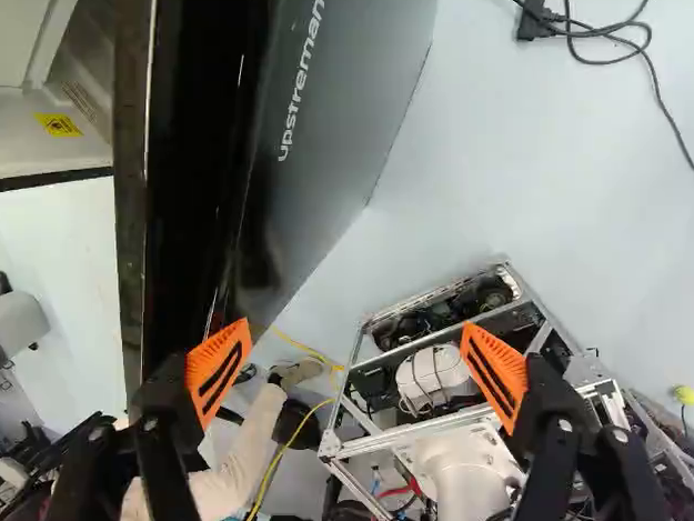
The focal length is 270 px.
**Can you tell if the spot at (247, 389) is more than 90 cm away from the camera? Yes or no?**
yes

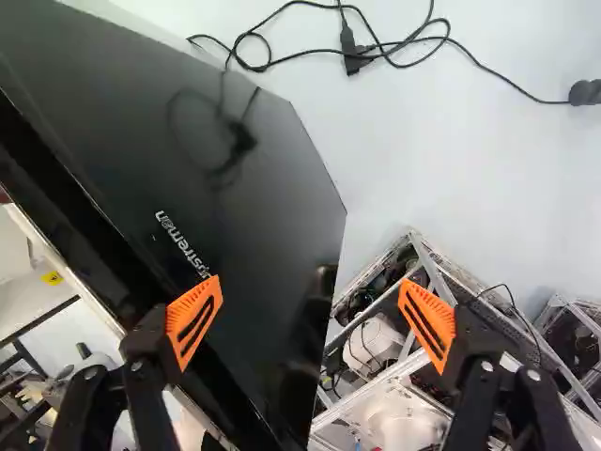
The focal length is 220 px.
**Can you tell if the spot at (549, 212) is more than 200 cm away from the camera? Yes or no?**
no

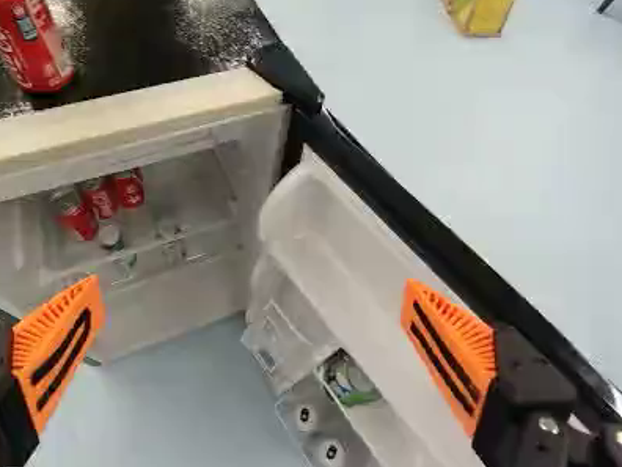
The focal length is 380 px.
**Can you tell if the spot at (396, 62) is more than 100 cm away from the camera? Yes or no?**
yes

